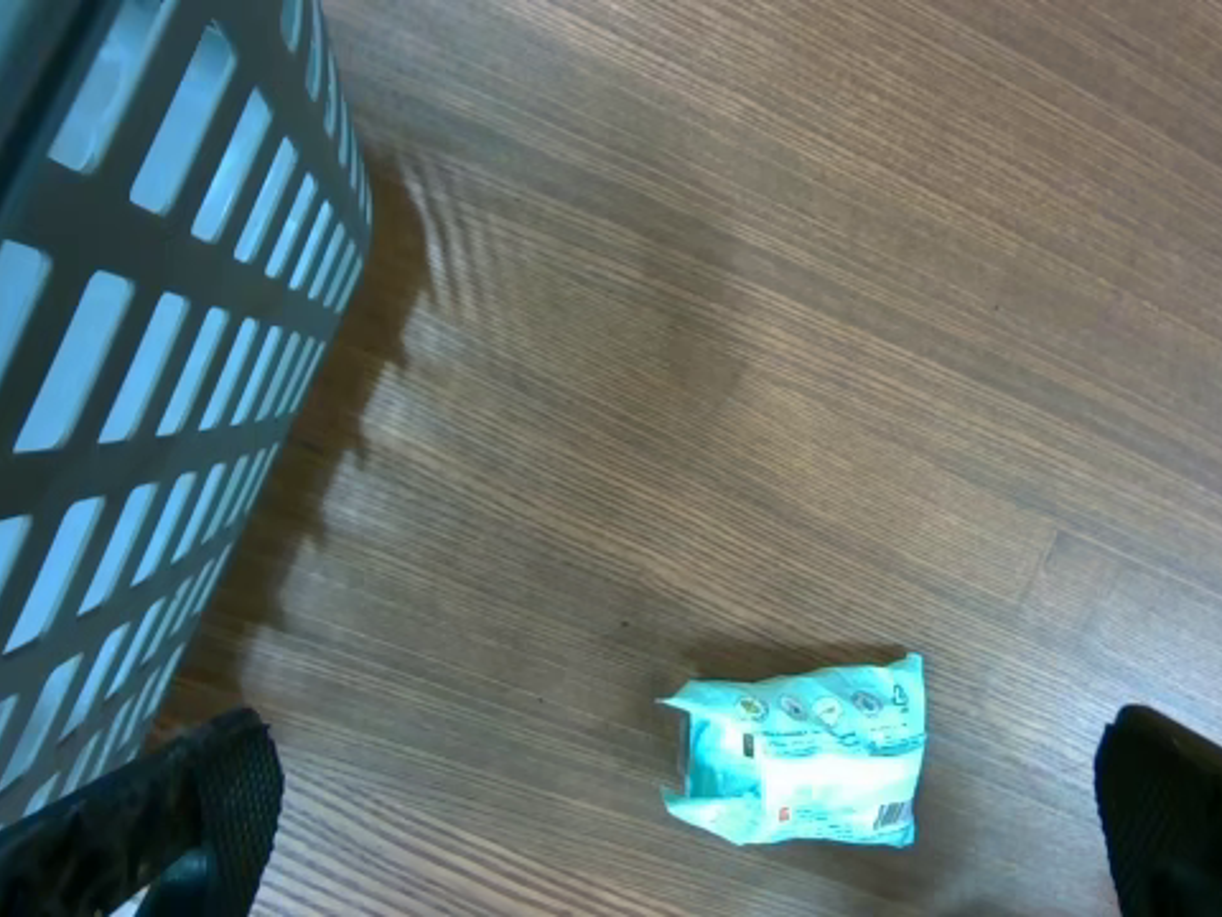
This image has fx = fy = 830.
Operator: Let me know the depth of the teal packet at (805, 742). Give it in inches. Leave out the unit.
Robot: 12.5
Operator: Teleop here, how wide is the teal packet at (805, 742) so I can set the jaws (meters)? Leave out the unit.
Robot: 0.062
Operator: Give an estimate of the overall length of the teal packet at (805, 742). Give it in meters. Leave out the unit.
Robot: 0.097
